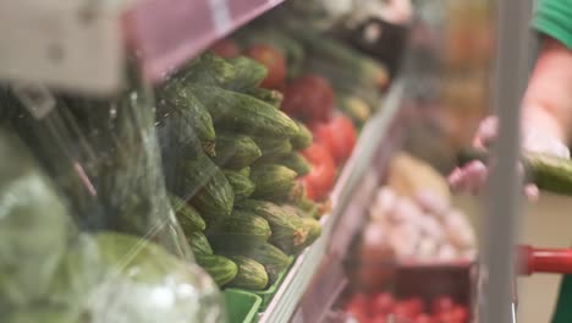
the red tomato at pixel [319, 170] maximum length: 0.07 metres
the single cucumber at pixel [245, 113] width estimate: 0.04 metres
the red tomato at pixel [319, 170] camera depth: 1.67 metres
